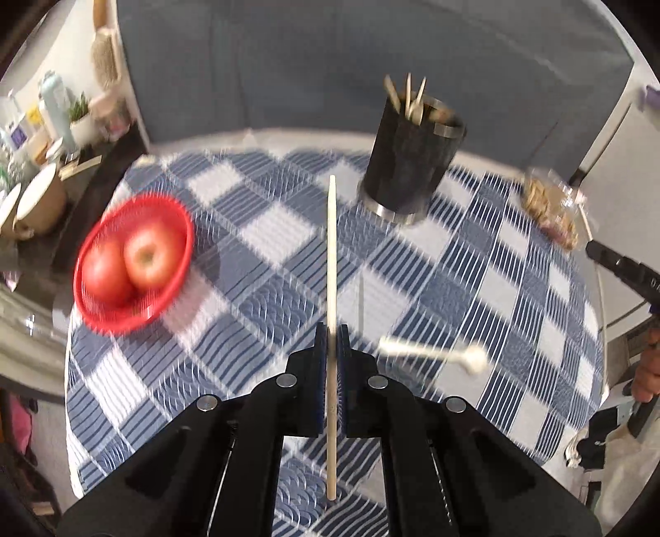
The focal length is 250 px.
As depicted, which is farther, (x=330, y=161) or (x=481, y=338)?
(x=330, y=161)

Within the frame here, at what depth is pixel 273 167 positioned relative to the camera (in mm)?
391

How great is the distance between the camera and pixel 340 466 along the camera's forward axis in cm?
19.9

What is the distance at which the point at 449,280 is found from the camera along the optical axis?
0.325 meters

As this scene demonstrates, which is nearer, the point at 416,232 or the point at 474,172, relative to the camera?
the point at 416,232

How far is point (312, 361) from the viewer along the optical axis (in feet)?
0.301

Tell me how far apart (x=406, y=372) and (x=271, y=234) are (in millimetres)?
237

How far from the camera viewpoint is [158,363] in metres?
0.222

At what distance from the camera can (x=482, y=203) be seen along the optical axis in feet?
1.410

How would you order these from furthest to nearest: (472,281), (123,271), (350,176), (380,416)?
(350,176)
(472,281)
(123,271)
(380,416)

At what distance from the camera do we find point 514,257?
1.216 ft

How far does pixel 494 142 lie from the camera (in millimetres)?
450

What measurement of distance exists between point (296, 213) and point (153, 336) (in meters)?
0.248

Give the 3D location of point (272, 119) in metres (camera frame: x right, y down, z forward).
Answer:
(-0.108, -0.284, 0.416)

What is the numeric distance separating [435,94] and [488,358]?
18.07 inches

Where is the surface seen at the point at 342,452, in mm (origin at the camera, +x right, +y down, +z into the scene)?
(13, 184, 207)

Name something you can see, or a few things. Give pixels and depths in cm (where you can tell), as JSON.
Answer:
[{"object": "black utensil holder", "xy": [408, 165], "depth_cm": 27.8}, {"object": "wooden chopstick", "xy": [331, 264]}]

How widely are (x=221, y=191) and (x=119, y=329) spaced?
24.9 centimetres
